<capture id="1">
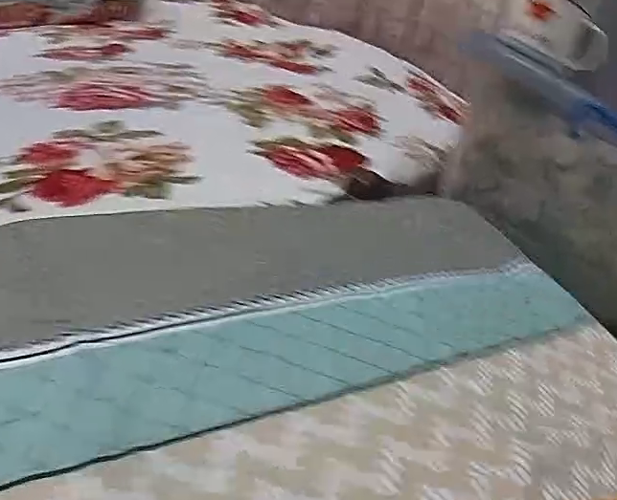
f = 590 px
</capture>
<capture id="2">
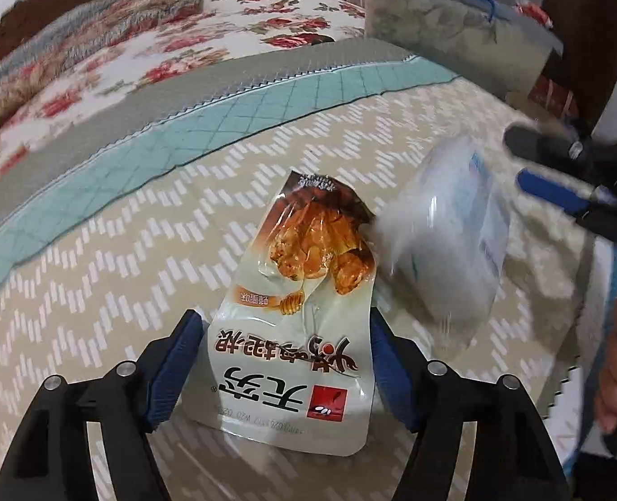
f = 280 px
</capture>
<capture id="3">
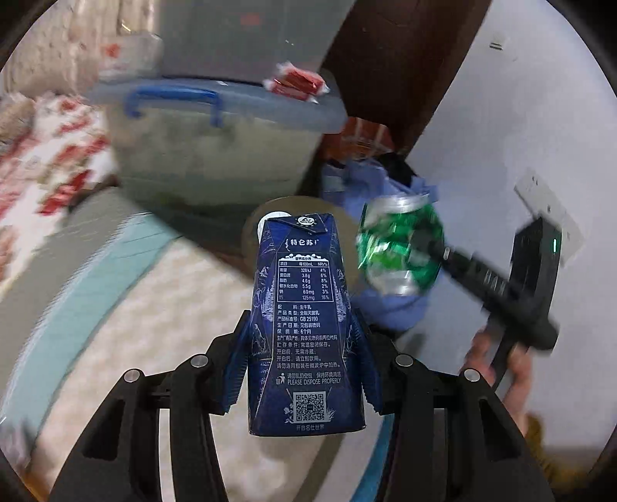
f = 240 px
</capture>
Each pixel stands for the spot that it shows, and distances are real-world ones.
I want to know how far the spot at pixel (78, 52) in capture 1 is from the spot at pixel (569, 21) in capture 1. 34.5 inches.
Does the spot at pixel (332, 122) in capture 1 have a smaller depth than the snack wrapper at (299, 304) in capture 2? No.
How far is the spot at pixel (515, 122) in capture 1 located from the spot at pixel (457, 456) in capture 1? 18.3 inches.
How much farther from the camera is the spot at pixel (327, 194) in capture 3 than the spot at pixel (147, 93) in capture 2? 17.3 inches.
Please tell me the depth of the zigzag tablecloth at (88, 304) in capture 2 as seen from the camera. 4.6 inches.
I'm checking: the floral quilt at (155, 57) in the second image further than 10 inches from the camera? Yes.
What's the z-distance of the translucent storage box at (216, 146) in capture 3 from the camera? 12.4 inches.
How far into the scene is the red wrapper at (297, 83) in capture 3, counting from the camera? 9.9 inches.
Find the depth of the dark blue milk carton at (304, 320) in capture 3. 4.0 inches.
